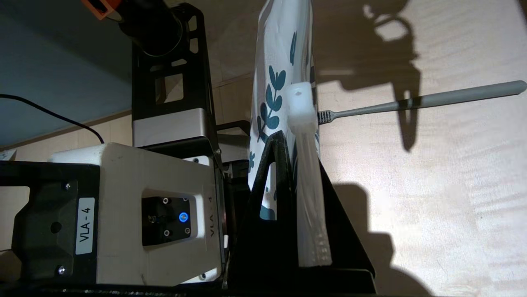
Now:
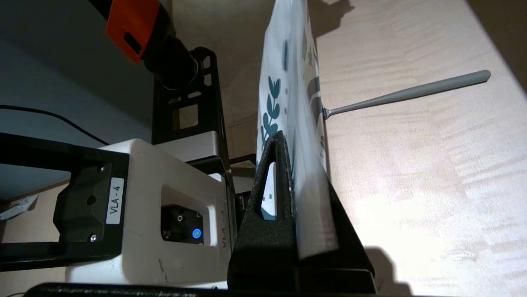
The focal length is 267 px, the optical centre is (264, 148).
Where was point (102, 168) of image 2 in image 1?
[67, 184]
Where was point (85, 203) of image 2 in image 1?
[49, 231]
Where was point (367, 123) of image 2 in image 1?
[376, 131]
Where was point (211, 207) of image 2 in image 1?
[198, 196]
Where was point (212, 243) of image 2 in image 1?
[199, 234]
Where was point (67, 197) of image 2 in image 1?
[27, 220]
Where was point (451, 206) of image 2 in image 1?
[459, 236]
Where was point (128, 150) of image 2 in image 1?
[98, 160]
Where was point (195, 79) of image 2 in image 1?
[179, 45]
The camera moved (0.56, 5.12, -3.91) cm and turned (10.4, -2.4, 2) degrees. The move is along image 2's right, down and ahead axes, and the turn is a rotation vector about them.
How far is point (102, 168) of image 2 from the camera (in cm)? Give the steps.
Match in image 1: (67, 184)
Lens distortion: small
Corrected for the turn = (67, 184) rotated by (-10.4, 2.4, -2) degrees = (78, 240)
Parallax in y = 240 - 168 = 72 px
Pixels from centre = 240 - 148 = 92 px
Depth = (focal length * move down - pixels from centre * move ahead) / parallax = (267 * 5.12 - 92 * (-3.91)) / 72 = (1367.04 - (-359.72)) / 72 = 1726.76 / 72 = 24.0 cm
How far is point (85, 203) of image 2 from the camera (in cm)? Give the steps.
Match in image 1: (49, 231)
Lens distortion: small
Corrected for the turn = (49, 231) rotated by (-10.4, 2.4, -2) degrees = (55, 292)
Parallax in y = 292 - 203 = 89 px
Pixels from centre = 292 - 148 = 144 px
Depth = (focal length * move down - pixels from centre * move ahead) / parallax = (267 * 5.12 - 144 * (-3.91)) / 89 = (1367.04 - (-563.04)) / 89 = 1930.08 / 89 = 21.7 cm
